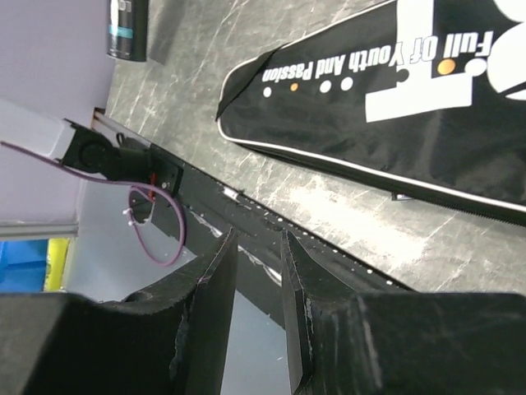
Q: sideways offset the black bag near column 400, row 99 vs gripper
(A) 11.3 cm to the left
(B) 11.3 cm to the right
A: (B)
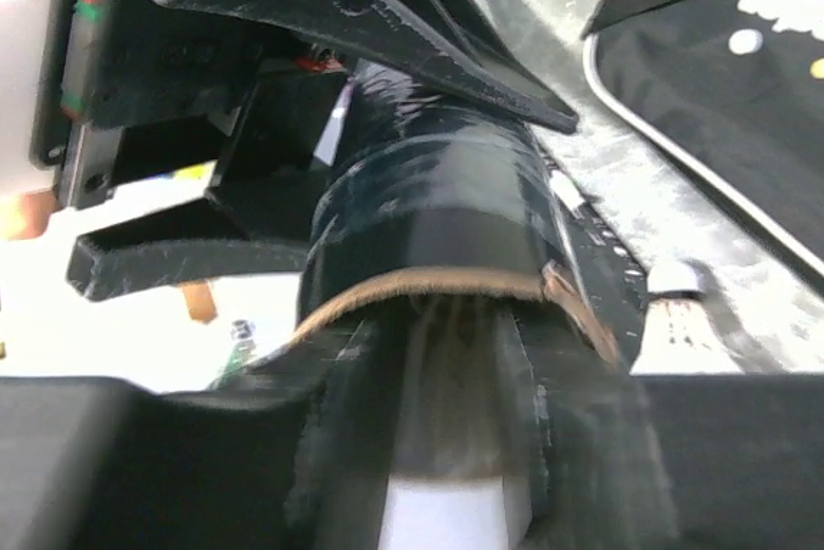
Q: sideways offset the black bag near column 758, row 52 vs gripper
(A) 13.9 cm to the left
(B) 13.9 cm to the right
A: (B)
